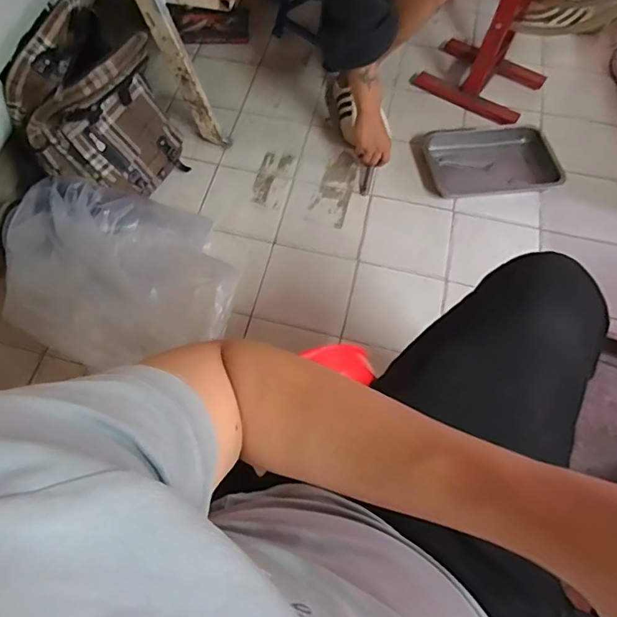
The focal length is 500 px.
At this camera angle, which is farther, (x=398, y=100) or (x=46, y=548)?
(x=398, y=100)

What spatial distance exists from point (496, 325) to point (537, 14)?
1133 mm

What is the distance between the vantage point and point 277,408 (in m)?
0.303

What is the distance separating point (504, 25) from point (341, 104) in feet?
1.294

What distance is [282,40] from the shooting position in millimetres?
1441

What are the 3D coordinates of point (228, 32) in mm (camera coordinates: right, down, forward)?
(-237, -807, 1409)

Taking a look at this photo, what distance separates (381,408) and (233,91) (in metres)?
1.285

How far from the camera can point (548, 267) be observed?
57.7 cm

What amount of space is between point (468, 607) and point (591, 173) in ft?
3.986

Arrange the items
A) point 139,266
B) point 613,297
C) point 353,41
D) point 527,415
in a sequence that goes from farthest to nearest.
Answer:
1. point 613,297
2. point 353,41
3. point 139,266
4. point 527,415

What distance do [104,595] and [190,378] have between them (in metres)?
0.154

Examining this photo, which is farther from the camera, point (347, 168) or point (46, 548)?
point (347, 168)

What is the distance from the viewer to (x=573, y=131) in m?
1.351

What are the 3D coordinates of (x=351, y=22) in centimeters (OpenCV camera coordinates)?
(7.8, -55.5, 96.4)

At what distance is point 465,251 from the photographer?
3.872 ft

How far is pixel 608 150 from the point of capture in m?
1.322

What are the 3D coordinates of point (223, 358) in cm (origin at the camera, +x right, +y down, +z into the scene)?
(-5.8, 3.3, 32.8)

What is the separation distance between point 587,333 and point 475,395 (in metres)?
0.158

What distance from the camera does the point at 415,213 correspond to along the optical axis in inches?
48.23

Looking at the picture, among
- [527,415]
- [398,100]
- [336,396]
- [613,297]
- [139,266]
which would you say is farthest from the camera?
[398,100]

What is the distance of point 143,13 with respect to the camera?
3.183 ft

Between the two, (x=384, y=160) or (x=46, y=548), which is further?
(x=384, y=160)

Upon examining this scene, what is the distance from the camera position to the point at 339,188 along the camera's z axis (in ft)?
4.047
